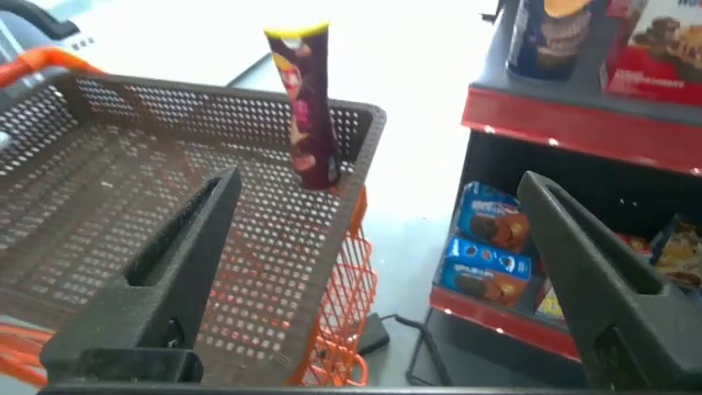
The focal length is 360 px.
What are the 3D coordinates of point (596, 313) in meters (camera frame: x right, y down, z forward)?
(0.060, 0.027, 0.088)

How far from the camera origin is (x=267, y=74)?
245.7 centimetres

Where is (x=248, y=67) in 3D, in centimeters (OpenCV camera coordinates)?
(-71.0, -93.5, 247.4)

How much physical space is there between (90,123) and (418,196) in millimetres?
1243

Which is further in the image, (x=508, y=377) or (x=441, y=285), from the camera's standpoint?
(x=508, y=377)

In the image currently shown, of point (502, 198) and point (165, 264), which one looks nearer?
point (165, 264)

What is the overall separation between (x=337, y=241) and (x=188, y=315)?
0.793ft

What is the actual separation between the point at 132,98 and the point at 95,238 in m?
0.225

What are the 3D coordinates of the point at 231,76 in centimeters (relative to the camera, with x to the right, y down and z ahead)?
(-76.8, -81.7, 230.9)

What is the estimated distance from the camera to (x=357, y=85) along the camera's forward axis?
222.8cm

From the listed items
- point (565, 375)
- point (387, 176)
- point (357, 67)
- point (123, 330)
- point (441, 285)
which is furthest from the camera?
point (357, 67)

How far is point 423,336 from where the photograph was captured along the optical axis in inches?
40.29

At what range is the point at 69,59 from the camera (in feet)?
1.806

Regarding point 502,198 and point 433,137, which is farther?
point 433,137

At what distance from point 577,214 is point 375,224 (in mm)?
1396

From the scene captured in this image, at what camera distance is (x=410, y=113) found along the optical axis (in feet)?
6.610

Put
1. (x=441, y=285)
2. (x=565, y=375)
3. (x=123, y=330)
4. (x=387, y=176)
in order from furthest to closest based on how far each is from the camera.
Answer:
(x=387, y=176) > (x=565, y=375) > (x=441, y=285) > (x=123, y=330)

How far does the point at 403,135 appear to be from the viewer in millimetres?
1891

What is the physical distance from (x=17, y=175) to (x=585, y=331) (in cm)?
69.5

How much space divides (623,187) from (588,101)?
0.388 metres

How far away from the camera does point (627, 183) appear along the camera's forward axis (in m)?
0.636

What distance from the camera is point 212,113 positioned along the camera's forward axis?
0.521 meters

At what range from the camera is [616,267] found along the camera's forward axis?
0.295 ft
